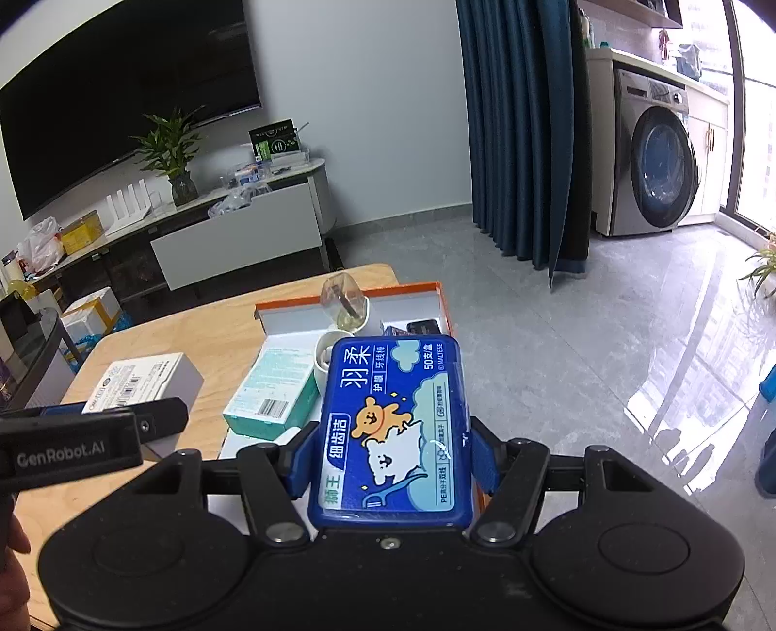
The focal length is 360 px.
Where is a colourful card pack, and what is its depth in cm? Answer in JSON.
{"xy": [394, 458], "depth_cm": 10.9}
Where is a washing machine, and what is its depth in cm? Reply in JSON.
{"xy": [655, 182], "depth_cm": 111.2}
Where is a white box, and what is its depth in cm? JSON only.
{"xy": [138, 380], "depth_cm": 16.8}
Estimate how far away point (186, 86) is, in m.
1.029
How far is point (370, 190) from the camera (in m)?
1.616
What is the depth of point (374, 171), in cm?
155.9
